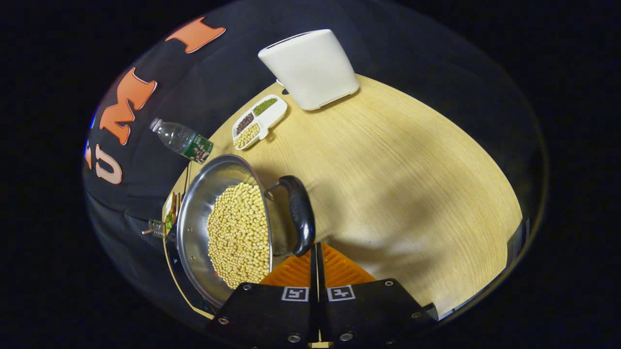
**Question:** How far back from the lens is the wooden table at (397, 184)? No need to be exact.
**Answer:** 14 cm

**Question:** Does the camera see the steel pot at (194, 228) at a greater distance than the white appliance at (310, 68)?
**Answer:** Yes

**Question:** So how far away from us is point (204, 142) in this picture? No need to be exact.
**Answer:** 26 cm

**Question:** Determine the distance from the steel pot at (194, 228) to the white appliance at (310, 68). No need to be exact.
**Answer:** 38 cm

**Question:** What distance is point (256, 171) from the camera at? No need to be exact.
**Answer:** 26 cm

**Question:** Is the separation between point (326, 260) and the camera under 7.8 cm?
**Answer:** No

